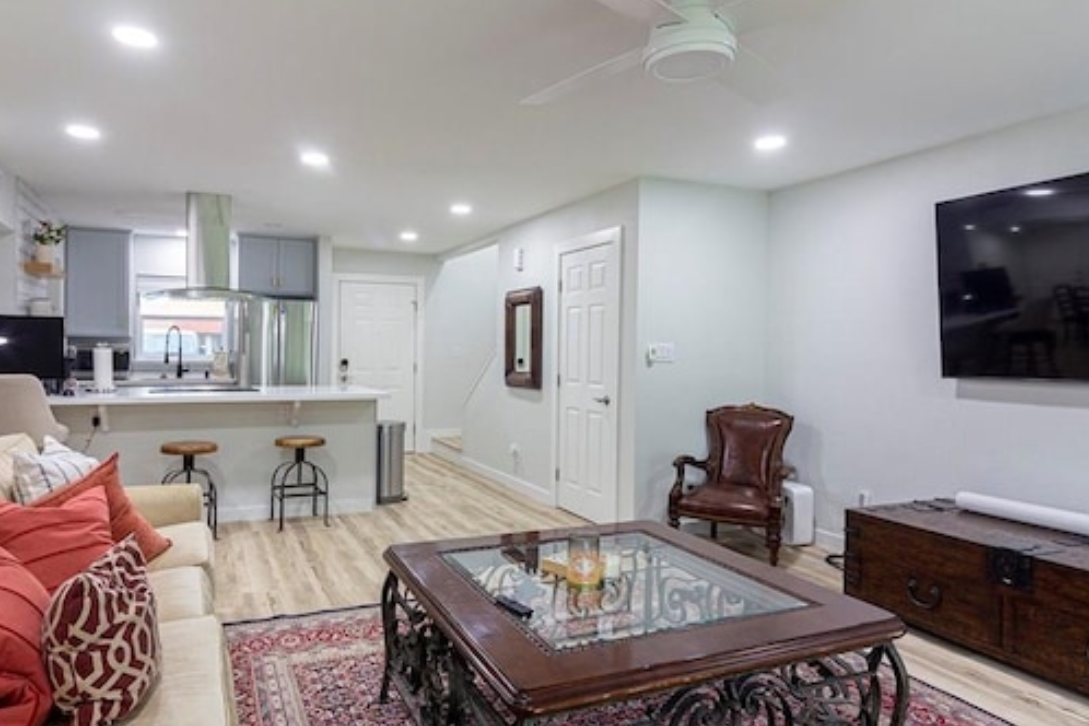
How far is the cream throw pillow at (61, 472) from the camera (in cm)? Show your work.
Edge pixels: (16, 500), (97, 458)
Actual size ≈ 29.9 cm
Apparent size = √((97 − 16)² + (500 − 458)²) = 91 px
Focal length ≈ 740 px
Depth = focal length × actual size / apparent size = 740 × 29.9 / 91 = 243.1 cm
